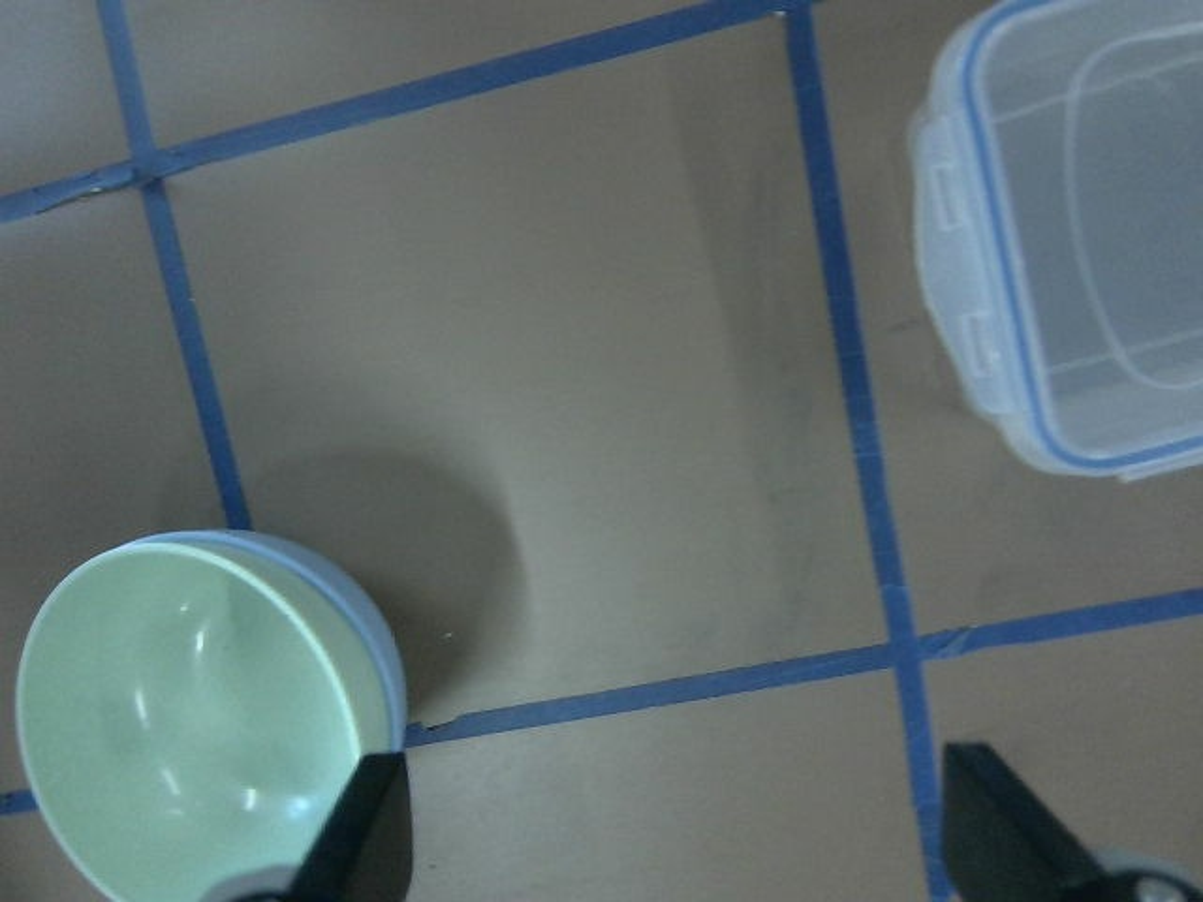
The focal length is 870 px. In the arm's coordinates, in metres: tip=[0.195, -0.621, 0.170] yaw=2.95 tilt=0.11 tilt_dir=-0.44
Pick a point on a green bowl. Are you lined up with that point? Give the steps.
Green bowl: at (202, 705)
Spot straight below the gripper: (686, 563)
Gap right in the picture ≈ -0.195 m
Gap up in the picture ≈ -0.056 m
Picture right, in the arm's axes = (cos(yaw), sin(yaw)) = (cos(2.95), sin(2.95)) = (-0.982, 0.190)
Picture up, in the arm's axes = (-sin(yaw), cos(yaw)) = (-0.190, -0.982)
Move = gap right · picture right + gap up · picture up = -0.195 · (-0.982, 0.190) + (-0.056) · (-0.190, -0.982) = (0.202, 0.018) m
Target = tip + move = (0.195, -0.621) + (0.202, 0.018) = (0.397, -0.603) m
Length of the move = √(0.202² + 0.018²) = 0.203 m
Lined up (within 0.02 m)? 0.203 ≥ 0.02, so no
